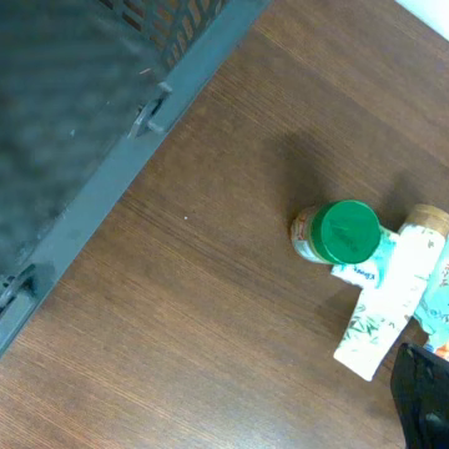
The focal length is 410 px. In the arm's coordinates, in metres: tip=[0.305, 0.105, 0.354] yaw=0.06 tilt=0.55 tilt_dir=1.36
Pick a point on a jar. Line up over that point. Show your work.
Jar: pixel (334, 228)
Spot straight below the gripper: (143, 277)
Gap right in the image ≈ 0.187 m
Gap up in the image ≈ 0.053 m
Image right, in the arm's axes = (cos(yaw), sin(yaw)) = (cos(0.06), sin(0.06)) = (0.998, 0.060)
Image up, in the arm's axes = (-sin(yaw), cos(yaw)) = (-0.060, 0.998)
Move = gap right × image right + gap up × image up = 0.187 × (0.998, 0.060) + 0.053 × (-0.060, 0.998) = (0.183, 0.064) m
New position = tip + move = (0.305, 0.105) + (0.183, 0.064) = (0.488, 0.169) m
Distance to move = √(0.183² + 0.064²) = 0.194 m
Lined up before moving (within 0.02 m)? 0.194 ≥ 0.02, so no
